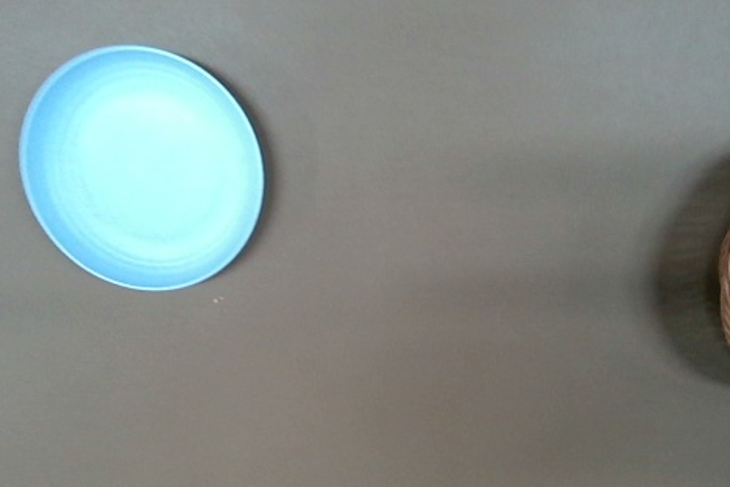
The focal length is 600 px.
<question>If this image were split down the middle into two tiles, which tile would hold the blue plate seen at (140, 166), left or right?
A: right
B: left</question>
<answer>B</answer>
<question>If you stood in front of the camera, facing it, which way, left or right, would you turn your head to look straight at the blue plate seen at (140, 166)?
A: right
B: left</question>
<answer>A</answer>
